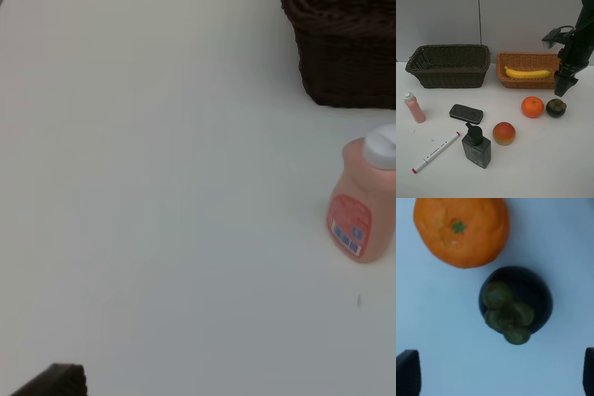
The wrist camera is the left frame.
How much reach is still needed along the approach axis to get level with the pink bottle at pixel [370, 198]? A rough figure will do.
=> About 24 cm
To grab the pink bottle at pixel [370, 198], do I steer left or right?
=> Right
